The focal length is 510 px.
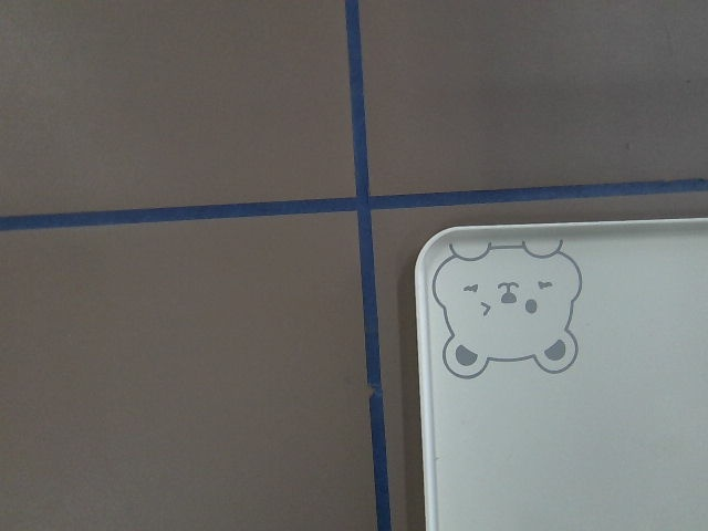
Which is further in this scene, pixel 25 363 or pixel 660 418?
pixel 660 418

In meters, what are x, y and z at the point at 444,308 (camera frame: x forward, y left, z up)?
(0.378, -0.066, -0.029)

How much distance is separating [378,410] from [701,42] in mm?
379

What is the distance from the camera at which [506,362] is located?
1.247 feet

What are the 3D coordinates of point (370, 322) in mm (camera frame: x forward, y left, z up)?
(376, -11, -40)

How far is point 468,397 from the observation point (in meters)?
0.377

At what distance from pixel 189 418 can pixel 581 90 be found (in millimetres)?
379

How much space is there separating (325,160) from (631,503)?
34.2 cm

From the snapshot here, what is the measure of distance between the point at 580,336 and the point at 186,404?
11.52 inches

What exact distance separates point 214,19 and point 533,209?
27.4cm

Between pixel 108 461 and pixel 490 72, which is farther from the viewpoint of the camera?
pixel 490 72

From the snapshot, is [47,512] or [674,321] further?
[674,321]

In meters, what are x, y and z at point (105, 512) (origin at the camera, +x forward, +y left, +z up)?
(0.361, 0.175, -0.172)

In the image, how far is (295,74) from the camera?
378mm

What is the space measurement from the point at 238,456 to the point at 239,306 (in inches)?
4.20

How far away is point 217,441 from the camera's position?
0.367 m

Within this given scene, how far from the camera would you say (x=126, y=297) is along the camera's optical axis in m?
0.366

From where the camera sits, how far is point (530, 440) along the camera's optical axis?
0.379 metres

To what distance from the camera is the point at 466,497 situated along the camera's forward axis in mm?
374

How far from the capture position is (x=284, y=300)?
0.373 metres

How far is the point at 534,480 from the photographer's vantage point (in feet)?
1.241
